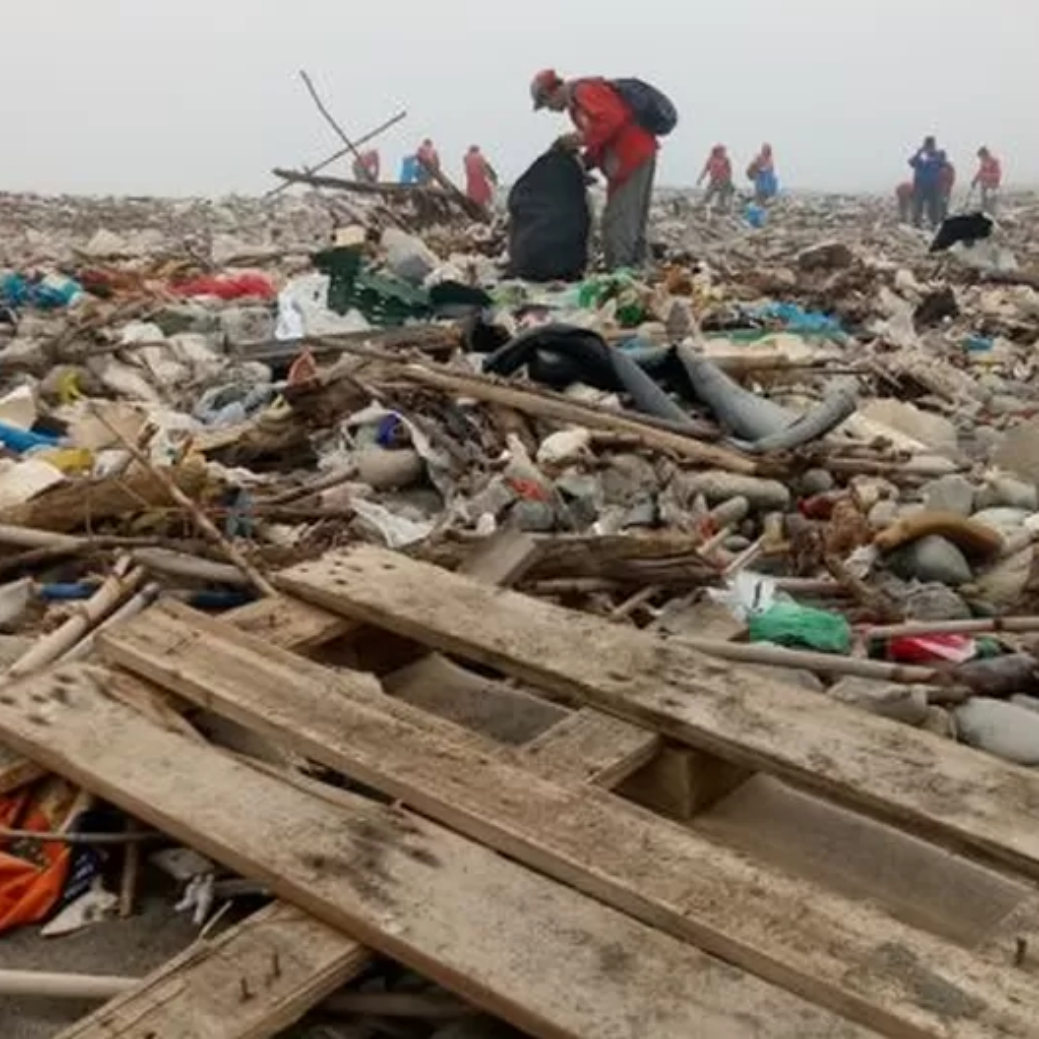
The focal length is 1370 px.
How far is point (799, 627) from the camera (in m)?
3.699
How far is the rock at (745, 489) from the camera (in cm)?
491.0
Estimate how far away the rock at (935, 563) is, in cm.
439.5
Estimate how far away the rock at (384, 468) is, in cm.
496.1
